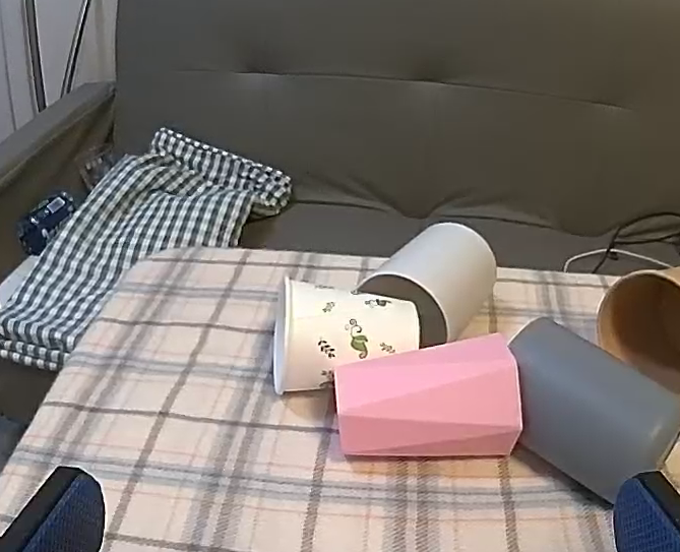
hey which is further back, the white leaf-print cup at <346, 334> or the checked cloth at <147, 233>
The checked cloth.
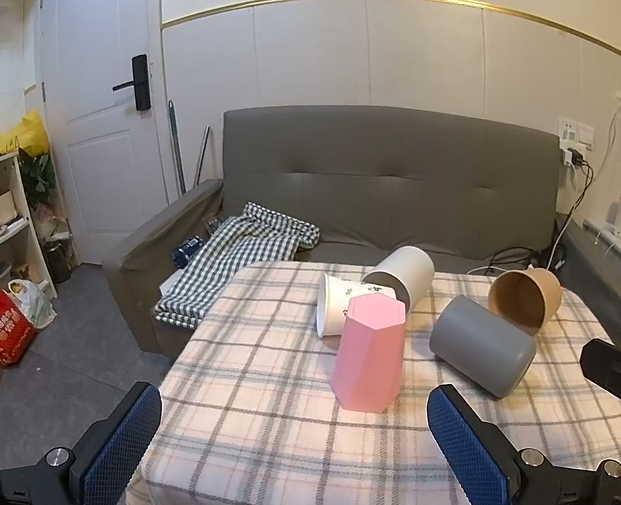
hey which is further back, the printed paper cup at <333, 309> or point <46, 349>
Point <46, 349>.
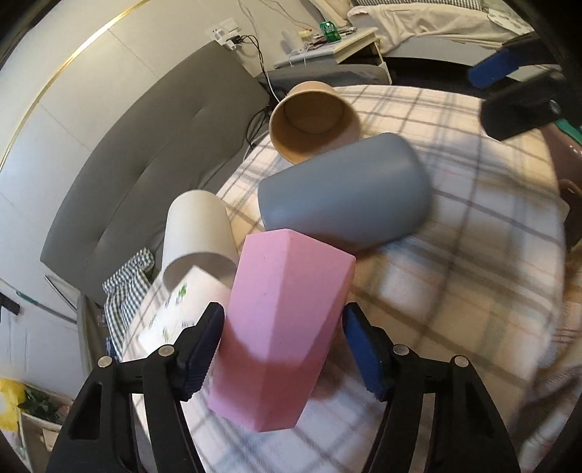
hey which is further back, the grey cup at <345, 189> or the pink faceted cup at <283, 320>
The grey cup.
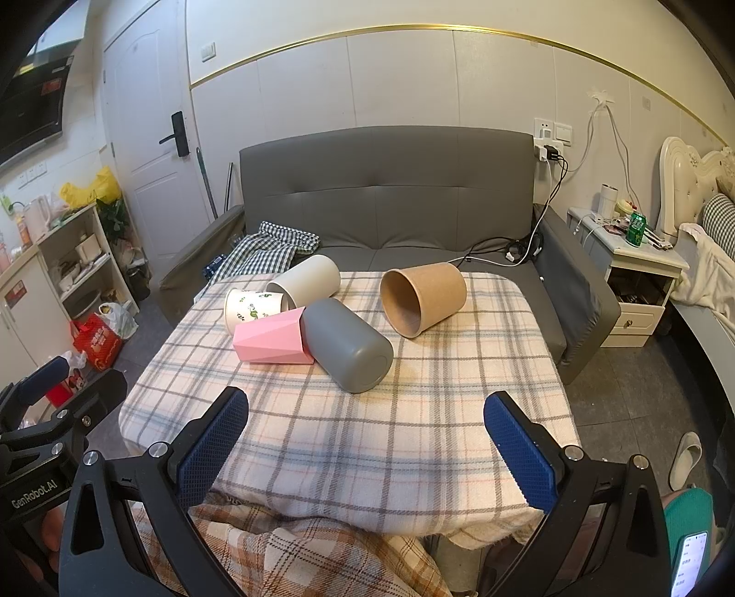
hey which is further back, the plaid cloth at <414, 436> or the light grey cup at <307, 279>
The light grey cup.
